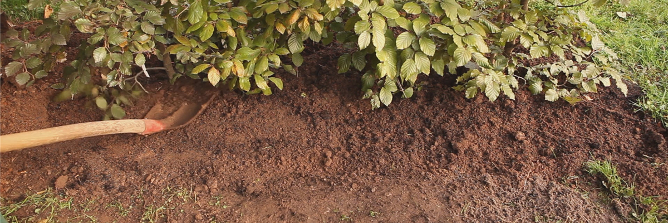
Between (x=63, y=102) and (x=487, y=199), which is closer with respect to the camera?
(x=487, y=199)

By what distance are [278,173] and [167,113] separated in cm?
90

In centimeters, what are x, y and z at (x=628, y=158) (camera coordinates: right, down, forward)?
(157, 25, 264)

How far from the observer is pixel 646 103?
296 centimetres

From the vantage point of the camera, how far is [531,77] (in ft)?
10.0

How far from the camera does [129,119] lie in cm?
303

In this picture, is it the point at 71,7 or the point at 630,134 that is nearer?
the point at 71,7

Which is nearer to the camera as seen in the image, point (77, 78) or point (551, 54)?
point (77, 78)

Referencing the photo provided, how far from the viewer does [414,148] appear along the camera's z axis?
2787 mm

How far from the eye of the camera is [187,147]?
2830 millimetres

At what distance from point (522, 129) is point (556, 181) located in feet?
1.34

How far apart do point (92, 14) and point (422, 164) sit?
5.94 feet

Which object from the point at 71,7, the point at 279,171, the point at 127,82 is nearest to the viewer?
the point at 71,7

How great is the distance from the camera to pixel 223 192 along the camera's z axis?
253 cm

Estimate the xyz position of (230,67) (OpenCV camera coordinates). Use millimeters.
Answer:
(-526, -223, 2529)

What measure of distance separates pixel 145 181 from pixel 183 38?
768 millimetres

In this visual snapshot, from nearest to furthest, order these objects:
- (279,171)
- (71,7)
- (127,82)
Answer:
(71,7) → (279,171) → (127,82)

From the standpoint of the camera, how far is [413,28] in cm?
247

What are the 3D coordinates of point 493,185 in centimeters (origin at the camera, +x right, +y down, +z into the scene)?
(80, 37, 250)

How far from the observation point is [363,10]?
7.67 ft

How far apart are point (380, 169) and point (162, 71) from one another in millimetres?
1719

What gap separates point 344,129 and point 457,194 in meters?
0.80

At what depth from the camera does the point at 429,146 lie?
280cm
